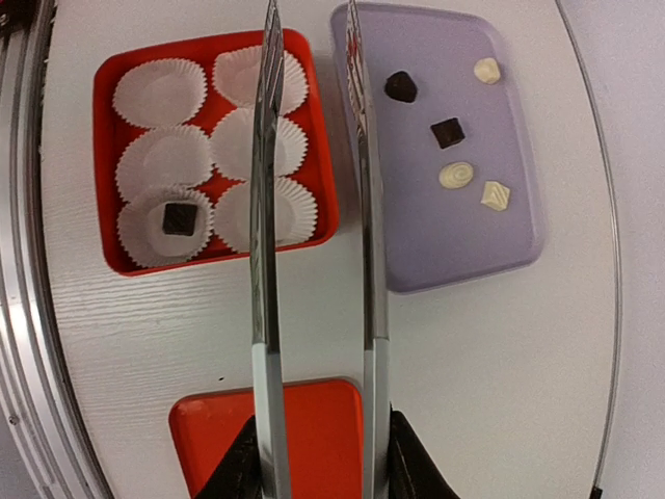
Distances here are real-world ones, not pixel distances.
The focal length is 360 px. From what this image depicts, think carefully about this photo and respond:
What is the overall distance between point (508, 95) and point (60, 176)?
1.622ft

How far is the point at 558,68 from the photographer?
387 mm

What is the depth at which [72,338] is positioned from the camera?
27.6cm

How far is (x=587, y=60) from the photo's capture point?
1.358ft

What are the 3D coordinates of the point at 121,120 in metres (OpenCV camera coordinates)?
(-0.188, -0.120, 0.278)

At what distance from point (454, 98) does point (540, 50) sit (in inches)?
7.78

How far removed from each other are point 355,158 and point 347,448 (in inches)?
11.34

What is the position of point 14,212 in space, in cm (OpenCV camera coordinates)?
(-29.9, -3.6, 25.2)

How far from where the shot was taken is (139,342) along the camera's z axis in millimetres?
290

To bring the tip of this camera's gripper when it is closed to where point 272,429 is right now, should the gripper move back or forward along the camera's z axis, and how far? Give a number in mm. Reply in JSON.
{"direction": "back", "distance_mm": 19}

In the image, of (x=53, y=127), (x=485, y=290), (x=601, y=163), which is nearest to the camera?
(x=53, y=127)

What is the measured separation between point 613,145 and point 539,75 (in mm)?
180

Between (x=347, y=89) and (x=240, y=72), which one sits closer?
(x=240, y=72)

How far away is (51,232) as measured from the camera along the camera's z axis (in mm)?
271

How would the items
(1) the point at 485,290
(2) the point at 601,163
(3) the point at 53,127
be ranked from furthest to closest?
(2) the point at 601,163, (1) the point at 485,290, (3) the point at 53,127

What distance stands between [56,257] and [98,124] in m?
0.135

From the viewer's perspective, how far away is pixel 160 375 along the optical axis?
0.963 ft

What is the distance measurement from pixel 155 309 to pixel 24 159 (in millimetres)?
204

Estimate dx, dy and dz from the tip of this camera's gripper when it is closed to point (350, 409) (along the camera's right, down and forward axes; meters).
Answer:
(0.026, 0.104, 0.234)

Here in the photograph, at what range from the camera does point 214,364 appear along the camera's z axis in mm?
304

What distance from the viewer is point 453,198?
0.347 metres

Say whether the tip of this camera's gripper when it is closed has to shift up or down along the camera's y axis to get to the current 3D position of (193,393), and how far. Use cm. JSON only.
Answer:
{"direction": "down", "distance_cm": 8.1}

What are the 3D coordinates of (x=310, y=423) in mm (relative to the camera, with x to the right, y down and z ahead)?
(-14, 168, 319)

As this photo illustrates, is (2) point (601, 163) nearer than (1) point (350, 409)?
No

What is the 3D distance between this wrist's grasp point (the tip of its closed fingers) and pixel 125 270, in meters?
0.218

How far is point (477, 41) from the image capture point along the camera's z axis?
1.165 feet
